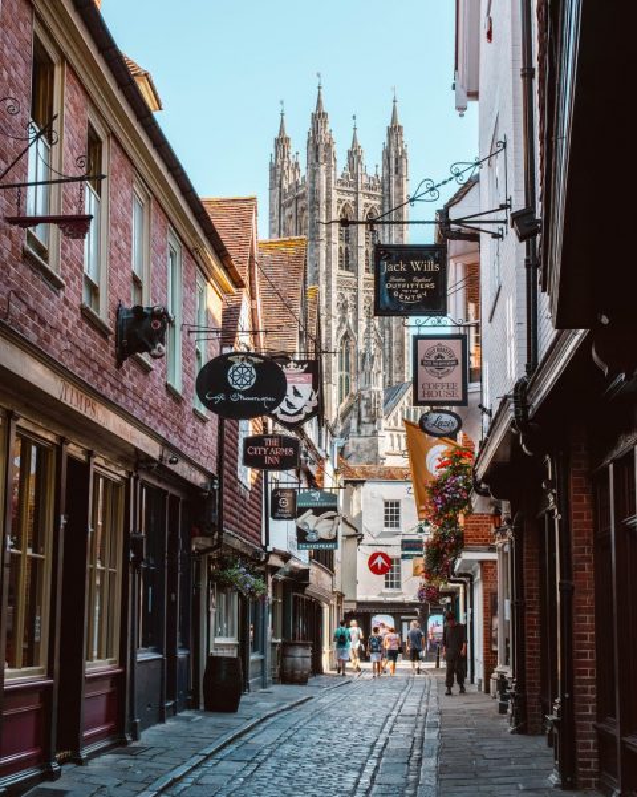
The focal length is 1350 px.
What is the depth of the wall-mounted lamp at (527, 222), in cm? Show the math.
Opposite edges: (519, 209), (532, 238)
Real span ≈ 28.6 cm
Span in the image = √((532 - 519)² + (238 - 209)²) = 32 px
Distance = focal length × real span / span in the image = 1350 × 28.6 / 32 = 1206.6 cm
